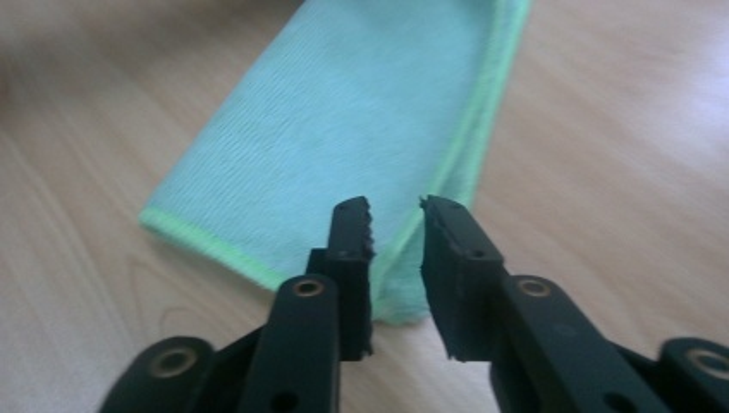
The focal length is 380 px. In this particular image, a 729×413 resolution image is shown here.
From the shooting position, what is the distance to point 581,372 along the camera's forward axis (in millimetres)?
50

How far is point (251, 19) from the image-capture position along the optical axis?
23.4cm

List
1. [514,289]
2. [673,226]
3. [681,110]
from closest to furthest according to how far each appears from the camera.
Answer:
[514,289] < [673,226] < [681,110]

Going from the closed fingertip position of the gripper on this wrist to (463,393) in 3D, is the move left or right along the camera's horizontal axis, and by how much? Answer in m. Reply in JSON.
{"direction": "right", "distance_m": 0.028}

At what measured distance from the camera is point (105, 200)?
0.176 meters

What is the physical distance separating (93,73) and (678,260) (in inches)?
12.32

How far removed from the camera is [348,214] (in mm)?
95

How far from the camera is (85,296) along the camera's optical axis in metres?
0.155

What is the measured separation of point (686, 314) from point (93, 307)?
0.241m

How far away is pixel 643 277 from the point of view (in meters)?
0.155

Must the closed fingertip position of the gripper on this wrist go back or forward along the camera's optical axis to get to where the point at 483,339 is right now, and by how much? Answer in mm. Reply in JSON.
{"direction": "back", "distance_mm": 36}

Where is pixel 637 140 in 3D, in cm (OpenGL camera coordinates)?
(13.7, 3.3, -18.5)

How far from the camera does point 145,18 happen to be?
23.7cm

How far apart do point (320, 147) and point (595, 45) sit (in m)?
0.173

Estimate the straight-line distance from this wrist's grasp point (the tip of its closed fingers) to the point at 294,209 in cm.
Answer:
6.9

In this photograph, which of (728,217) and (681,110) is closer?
(728,217)

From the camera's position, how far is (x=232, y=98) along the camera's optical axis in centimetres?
19.5

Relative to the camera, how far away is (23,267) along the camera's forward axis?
0.162 m

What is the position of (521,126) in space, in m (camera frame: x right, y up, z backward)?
(0.081, 0.041, -0.191)

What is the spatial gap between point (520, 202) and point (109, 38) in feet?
0.843

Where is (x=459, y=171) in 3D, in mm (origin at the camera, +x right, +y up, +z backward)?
(45, 16, -176)

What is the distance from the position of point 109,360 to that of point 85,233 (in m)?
0.061

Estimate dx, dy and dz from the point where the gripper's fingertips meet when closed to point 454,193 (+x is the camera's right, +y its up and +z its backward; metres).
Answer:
(0.032, 0.012, -0.058)

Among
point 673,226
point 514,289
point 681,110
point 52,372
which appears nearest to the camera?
point 514,289

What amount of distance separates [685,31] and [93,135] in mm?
339

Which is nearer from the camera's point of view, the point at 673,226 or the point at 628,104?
the point at 673,226

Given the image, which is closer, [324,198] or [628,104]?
[324,198]
